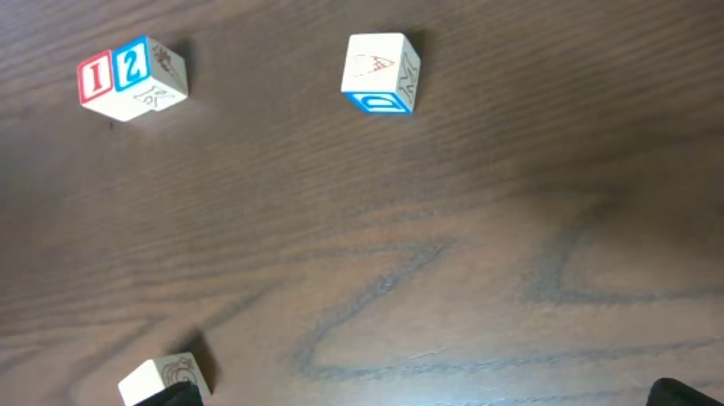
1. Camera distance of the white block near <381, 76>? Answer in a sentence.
The white block near <381, 76> lies at roughly 8.8 inches from the camera.
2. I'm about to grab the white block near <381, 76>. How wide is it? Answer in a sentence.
To fit around the white block near <381, 76>, the fingers should spread 1.5 inches.
